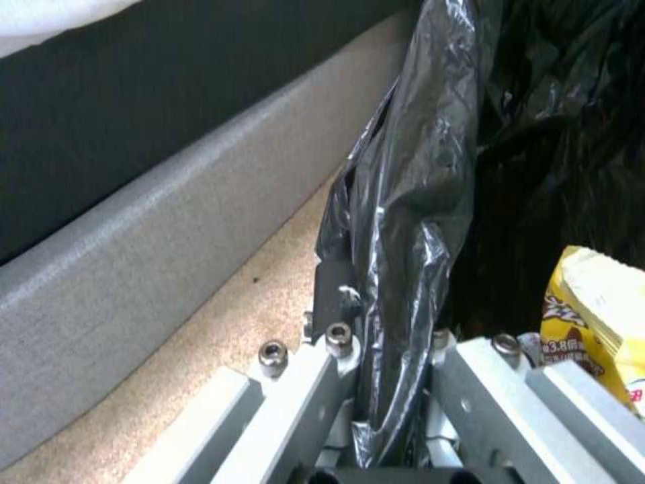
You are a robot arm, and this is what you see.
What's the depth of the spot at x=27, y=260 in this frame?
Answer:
~12.4 inches
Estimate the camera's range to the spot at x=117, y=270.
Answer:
~14.6 inches
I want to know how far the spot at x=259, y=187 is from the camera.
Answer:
~18.8 inches
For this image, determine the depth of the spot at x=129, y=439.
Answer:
~16.0 inches
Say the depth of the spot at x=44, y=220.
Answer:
~12.4 inches
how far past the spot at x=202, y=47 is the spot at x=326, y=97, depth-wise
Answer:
~6.3 inches
